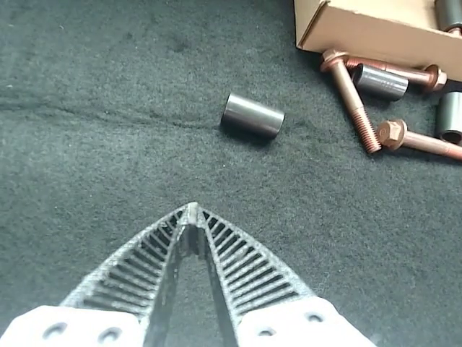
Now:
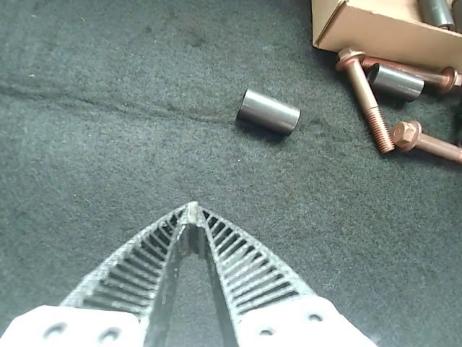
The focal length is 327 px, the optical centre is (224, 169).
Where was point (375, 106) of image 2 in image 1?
[360, 106]
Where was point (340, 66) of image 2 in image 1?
[324, 68]
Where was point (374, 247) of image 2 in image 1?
[363, 249]
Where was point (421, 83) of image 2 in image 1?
[405, 82]
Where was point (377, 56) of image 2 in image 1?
[361, 56]
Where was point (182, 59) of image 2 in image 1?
[164, 65]
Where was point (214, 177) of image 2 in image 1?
[199, 183]
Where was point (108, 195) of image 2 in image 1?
[90, 206]
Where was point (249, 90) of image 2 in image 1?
[232, 94]
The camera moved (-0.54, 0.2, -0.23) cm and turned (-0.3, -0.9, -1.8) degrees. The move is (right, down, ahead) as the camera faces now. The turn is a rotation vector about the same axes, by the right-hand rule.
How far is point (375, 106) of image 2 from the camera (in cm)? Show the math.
In image 1: (360, 106)
Lens distortion: small
Without the rotation = (360, 106) rotated by (0.3, 0.9, 1.8) degrees = (368, 108)
Shift in x = 368 - 375 = -7 px, too small to triangulate
Depth by eye ≈ 20.8 cm
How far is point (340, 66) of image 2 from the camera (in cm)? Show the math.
In image 1: (324, 68)
Lens distortion: small
Without the rotation = (324, 68) rotated by (0.3, 0.9, 1.8) degrees = (333, 69)
Shift in x = 333 - 340 = -7 px, too small to triangulate
Depth by eye ≈ 22.1 cm
